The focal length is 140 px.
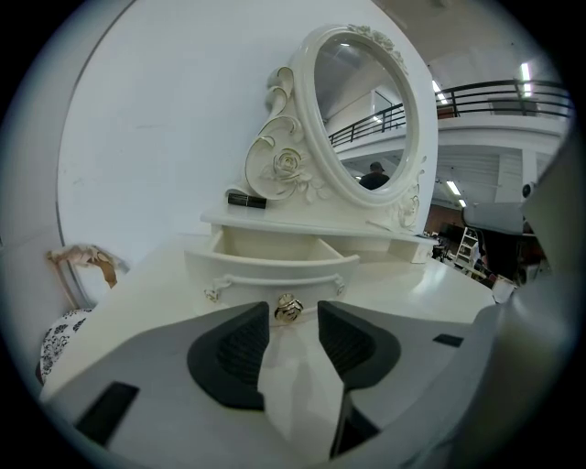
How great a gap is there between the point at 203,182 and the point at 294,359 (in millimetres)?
335

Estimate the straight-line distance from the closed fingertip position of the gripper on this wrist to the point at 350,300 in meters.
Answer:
0.125

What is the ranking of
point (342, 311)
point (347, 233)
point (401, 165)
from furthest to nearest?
point (401, 165)
point (347, 233)
point (342, 311)

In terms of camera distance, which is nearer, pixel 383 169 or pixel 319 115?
pixel 319 115

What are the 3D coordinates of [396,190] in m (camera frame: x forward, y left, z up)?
(0.377, -0.337, 0.135)

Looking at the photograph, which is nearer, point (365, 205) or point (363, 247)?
point (365, 205)

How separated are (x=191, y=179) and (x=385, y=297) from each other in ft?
1.470

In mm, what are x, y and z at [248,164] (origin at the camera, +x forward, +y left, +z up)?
(245, 85, 132)

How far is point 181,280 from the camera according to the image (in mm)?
159

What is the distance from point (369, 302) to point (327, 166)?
28.2 cm

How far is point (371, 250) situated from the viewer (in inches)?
16.77

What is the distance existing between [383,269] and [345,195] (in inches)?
8.41

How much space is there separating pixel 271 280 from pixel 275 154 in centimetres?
24.8

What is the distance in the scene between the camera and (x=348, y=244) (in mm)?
377

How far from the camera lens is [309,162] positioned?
284mm

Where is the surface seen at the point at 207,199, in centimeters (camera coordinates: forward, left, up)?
(26.9, 18.5, 7.3)

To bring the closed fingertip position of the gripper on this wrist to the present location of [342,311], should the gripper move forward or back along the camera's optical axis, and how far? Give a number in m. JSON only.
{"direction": "back", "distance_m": 0.035}

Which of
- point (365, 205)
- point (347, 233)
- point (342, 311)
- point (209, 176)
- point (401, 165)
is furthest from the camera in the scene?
point (401, 165)

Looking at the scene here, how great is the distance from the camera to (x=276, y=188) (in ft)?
0.905

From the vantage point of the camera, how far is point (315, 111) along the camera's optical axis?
237 mm

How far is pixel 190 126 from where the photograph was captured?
0.687 feet

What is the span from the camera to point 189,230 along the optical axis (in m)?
0.277

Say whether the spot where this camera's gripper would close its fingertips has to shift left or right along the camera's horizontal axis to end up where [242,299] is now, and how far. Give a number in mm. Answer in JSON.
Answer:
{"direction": "left", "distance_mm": 49}

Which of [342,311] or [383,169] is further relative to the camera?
[383,169]

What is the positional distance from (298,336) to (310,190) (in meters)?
0.277

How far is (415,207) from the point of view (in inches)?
16.97

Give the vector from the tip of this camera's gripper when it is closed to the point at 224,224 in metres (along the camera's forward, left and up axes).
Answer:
(0.048, 0.090, 0.063)
